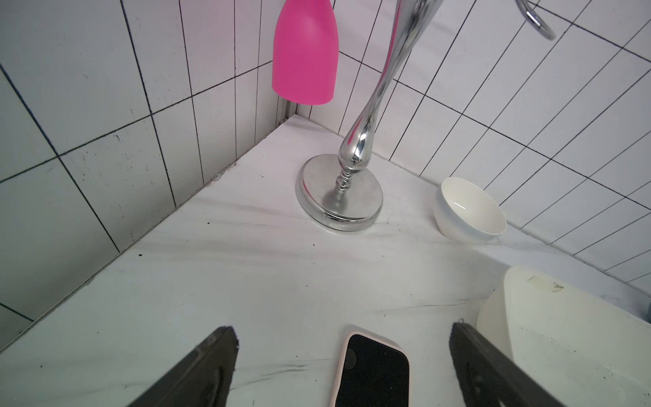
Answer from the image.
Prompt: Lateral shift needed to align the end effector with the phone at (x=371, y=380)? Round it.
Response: Right by 4 centimetres.

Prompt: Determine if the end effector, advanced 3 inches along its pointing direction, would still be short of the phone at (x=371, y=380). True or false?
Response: False.

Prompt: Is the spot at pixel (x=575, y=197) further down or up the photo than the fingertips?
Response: Up.

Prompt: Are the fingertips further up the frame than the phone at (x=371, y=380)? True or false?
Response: True.

